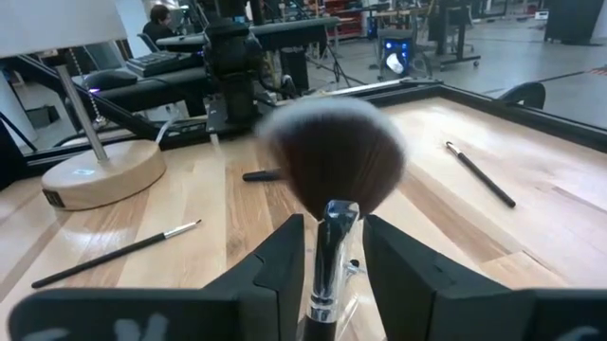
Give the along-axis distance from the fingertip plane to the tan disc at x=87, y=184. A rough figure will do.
Still 22 centimetres.
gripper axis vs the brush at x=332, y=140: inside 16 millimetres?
no
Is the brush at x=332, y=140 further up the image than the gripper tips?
Yes.
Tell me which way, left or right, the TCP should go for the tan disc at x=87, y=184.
It's left for the tan disc at x=87, y=184.
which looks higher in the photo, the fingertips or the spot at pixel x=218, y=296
In the photo, the fingertips appear higher than the spot at pixel x=218, y=296.
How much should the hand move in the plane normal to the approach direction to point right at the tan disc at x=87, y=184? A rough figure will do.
You'd move 26 centimetres to the left and 8 centimetres down.
